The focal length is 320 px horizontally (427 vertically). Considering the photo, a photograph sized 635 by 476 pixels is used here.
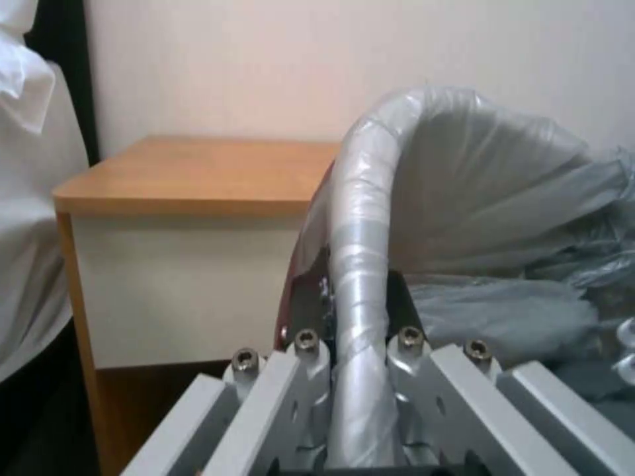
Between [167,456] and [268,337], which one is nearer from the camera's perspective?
[167,456]

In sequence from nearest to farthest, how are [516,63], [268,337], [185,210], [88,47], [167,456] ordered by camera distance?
[167,456] → [185,210] → [268,337] → [88,47] → [516,63]

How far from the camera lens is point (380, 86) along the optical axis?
67.2 centimetres

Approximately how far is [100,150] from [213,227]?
0.411 meters

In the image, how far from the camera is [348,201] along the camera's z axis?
0.107 metres

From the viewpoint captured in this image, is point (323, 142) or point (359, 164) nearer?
point (359, 164)

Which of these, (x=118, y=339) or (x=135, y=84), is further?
(x=135, y=84)

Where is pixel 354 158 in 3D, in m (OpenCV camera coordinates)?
(0.013, -0.021, 0.111)

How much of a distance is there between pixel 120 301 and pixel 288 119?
41.2cm

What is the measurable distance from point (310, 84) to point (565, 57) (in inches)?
23.10

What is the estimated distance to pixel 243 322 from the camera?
0.400 m

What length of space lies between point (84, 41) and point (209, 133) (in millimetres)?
227

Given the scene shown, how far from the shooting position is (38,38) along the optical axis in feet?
1.571

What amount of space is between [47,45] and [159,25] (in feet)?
0.546

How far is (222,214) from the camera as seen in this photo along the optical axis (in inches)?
13.60

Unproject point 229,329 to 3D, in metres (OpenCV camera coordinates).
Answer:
(-0.110, 0.082, 0.399)

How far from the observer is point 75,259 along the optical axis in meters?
0.343

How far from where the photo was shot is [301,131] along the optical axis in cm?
66.8

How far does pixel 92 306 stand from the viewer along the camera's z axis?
35.9 centimetres

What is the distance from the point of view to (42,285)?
394 millimetres

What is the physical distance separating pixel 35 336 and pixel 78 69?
1.178 feet

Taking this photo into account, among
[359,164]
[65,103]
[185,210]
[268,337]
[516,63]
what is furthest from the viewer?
[516,63]

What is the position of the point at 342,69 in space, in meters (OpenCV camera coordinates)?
(0.050, -0.260, 0.648)
